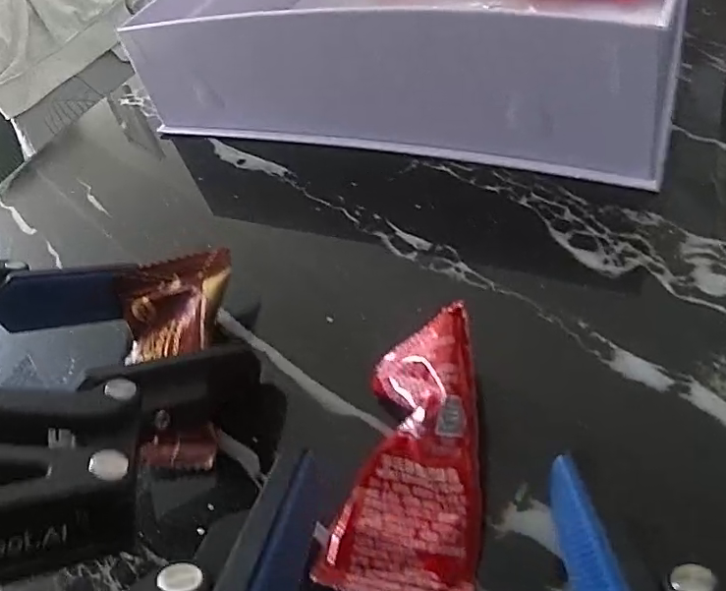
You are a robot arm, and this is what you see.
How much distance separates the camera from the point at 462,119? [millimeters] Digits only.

195

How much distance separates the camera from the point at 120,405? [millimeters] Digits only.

116

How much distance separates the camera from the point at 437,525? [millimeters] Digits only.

125

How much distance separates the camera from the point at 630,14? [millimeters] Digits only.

243

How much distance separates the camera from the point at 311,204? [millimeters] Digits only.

215

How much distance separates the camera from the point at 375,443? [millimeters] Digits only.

150

